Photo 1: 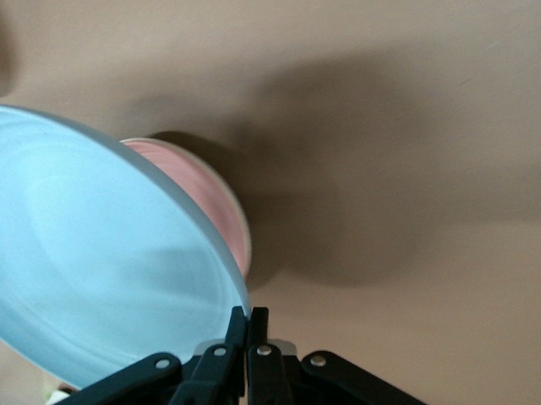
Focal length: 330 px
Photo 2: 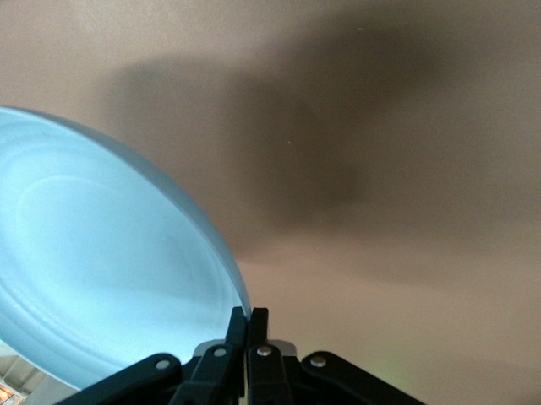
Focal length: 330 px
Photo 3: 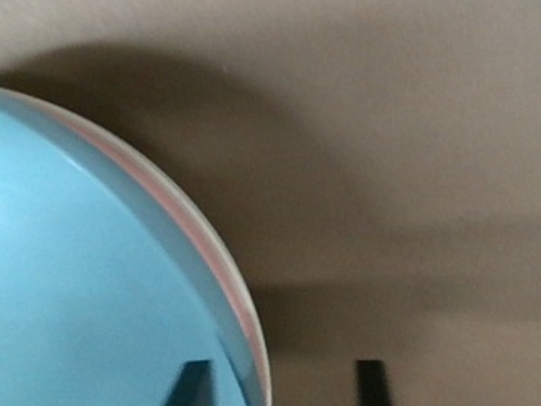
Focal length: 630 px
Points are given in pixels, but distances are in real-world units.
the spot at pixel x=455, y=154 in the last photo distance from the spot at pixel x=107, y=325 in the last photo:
12 cm
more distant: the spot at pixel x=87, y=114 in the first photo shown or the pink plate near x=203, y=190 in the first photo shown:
the spot at pixel x=87, y=114 in the first photo shown
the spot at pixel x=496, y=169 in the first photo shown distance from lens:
23 cm
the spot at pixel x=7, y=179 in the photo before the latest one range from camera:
17 cm
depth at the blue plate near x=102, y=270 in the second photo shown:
19 cm
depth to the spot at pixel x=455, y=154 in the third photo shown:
19 cm
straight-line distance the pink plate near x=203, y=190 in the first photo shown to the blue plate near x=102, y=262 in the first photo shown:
11 cm
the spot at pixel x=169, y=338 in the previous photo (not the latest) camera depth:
20 cm
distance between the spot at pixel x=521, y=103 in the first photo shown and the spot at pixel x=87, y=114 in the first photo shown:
37 cm
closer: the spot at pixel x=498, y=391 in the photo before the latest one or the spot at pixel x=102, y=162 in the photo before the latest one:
the spot at pixel x=102, y=162 in the photo before the latest one
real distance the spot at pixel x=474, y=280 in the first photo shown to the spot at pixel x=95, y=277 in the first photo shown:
29 cm
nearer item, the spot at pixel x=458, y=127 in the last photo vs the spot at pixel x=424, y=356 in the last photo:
the spot at pixel x=458, y=127 in the last photo
